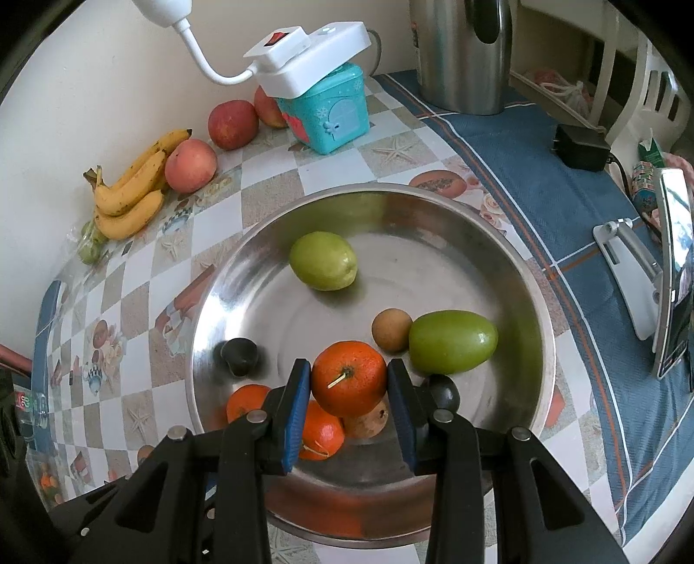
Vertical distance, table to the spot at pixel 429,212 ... 1 in
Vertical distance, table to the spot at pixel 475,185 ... 0 in
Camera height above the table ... 7 in
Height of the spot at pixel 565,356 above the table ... 0 in
